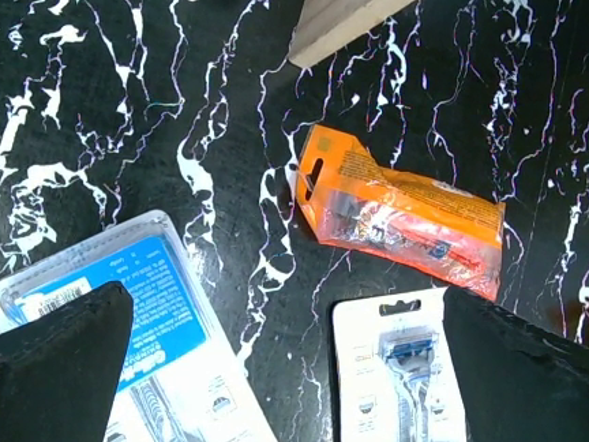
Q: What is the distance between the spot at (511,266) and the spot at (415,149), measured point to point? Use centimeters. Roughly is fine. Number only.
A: 13
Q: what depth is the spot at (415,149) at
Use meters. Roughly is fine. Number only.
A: 0.38
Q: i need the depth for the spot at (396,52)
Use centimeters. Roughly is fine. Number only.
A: 38
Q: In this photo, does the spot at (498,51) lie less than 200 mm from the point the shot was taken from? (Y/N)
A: N
